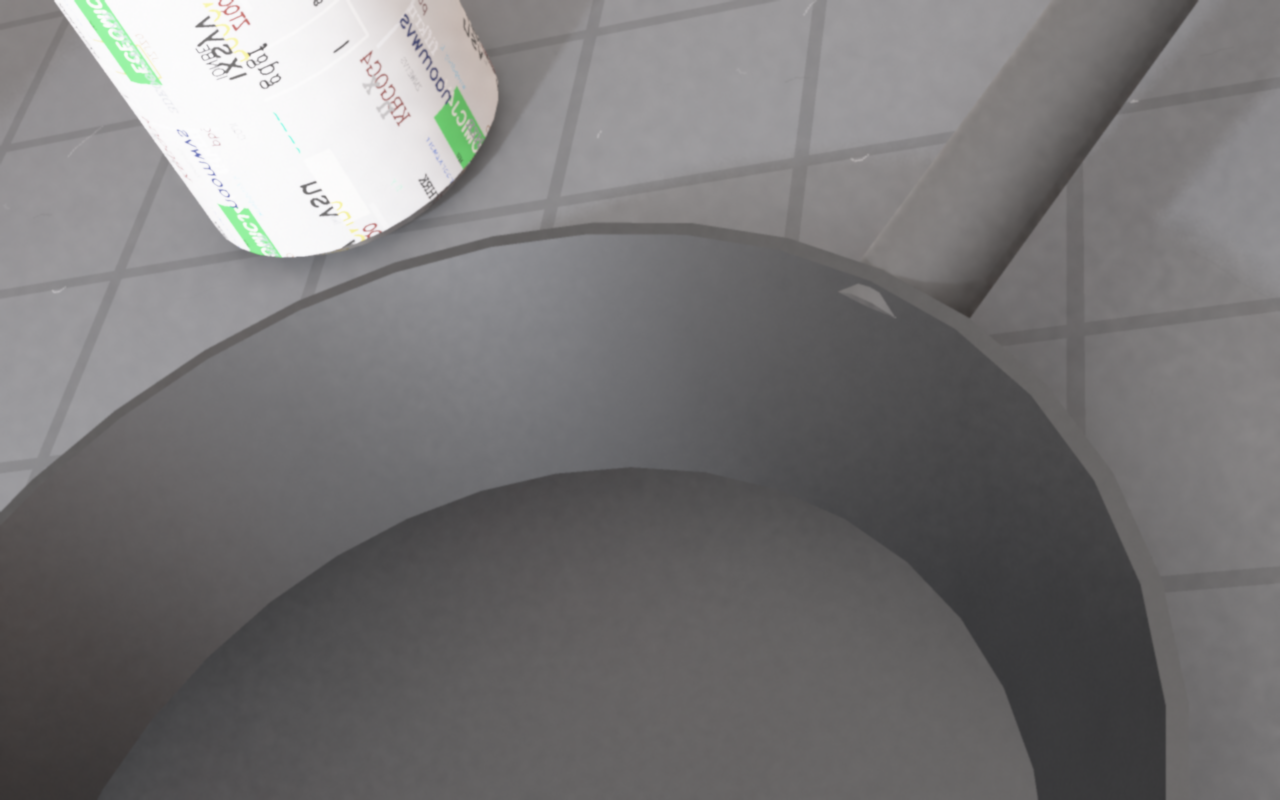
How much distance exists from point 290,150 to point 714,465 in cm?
12.9

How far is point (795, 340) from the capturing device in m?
0.352

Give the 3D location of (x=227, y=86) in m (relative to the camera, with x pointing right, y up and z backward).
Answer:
(-0.089, 0.067, -0.421)

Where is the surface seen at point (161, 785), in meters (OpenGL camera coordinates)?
(-0.091, -0.073, -0.373)

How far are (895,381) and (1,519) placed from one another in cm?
17.3

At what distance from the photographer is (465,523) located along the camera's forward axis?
389mm

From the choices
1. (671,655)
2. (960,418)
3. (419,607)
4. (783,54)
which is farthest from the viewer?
(783,54)

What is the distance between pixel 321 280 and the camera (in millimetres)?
462

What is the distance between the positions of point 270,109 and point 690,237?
0.385ft

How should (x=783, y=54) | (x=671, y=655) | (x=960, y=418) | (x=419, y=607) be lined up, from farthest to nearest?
(x=783, y=54) > (x=419, y=607) > (x=671, y=655) > (x=960, y=418)

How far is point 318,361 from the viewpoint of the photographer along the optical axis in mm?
387

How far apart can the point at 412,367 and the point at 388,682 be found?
6.2cm

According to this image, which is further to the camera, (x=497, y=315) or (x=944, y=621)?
(x=497, y=315)

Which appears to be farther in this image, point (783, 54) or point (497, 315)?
point (783, 54)

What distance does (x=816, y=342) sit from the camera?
34.8cm

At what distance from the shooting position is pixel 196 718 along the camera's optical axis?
381mm

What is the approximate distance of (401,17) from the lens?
1.422ft

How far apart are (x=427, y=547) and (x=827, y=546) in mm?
84

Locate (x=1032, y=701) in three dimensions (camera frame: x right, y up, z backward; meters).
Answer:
(0.063, -0.048, -0.312)

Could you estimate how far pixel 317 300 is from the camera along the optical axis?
384 mm

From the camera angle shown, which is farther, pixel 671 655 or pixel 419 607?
pixel 419 607

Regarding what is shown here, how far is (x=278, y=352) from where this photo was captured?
0.385 m

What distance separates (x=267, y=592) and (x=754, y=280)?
0.120 meters
